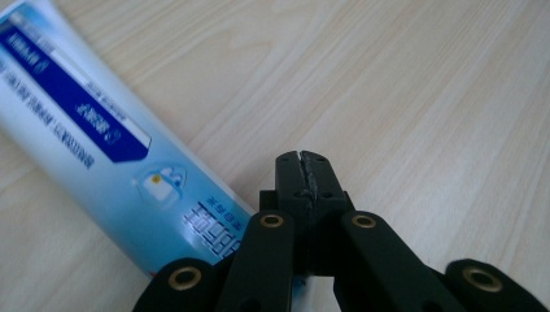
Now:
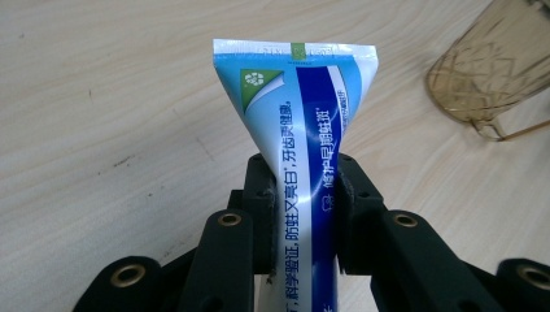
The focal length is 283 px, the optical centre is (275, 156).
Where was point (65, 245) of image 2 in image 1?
out of view
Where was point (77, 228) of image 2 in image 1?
out of view
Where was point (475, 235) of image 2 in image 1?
[410, 67]
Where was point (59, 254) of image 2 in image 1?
out of view
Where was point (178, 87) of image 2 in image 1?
out of view
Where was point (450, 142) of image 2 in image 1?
out of view
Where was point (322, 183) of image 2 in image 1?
moved
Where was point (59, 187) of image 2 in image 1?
out of view
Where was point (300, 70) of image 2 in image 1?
moved
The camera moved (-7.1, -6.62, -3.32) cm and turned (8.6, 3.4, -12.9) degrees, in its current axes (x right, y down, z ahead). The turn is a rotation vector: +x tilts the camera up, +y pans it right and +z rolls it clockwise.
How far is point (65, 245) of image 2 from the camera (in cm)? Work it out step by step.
Same point in image 1: out of view, so can't triangulate
Estimated depth ≈ 13.8 cm
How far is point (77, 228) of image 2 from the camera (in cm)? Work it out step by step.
Same point in image 1: out of view, so can't triangulate
Estimated depth ≈ 14.3 cm
